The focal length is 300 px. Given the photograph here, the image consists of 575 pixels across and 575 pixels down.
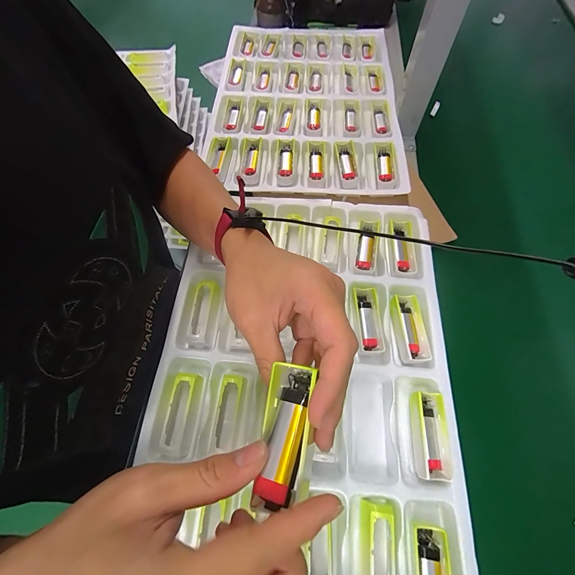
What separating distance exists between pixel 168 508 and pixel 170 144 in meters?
0.321

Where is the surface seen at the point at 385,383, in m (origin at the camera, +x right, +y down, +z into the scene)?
(0.111, 0.109, 0.342)

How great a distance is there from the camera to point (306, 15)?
2.160ft

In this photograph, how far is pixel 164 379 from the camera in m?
0.331

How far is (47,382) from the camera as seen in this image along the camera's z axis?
0.670ft

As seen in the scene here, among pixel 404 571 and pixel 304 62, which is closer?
pixel 404 571

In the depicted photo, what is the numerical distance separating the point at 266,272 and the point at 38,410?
0.589ft

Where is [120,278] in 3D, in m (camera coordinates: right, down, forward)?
(-0.137, -0.007, 0.247)

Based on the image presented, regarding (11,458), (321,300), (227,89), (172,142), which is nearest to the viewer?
(321,300)

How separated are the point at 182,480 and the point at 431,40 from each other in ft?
1.929

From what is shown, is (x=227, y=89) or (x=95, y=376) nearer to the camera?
(x=95, y=376)

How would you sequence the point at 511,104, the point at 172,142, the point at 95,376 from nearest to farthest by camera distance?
the point at 95,376, the point at 172,142, the point at 511,104

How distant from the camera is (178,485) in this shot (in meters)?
0.142

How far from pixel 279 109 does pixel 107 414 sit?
20.27 inches

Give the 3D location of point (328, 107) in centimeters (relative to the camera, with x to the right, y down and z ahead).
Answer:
(7.3, -32.3, 54.2)

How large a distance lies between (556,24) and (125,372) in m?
1.095

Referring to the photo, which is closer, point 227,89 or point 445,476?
point 445,476

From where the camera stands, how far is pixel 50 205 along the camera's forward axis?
0.198 meters

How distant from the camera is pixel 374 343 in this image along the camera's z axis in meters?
0.353

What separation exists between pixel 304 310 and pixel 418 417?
22.4 cm

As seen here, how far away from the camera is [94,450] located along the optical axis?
0.273 m

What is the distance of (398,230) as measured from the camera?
41.3 centimetres

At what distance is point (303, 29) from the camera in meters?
0.652
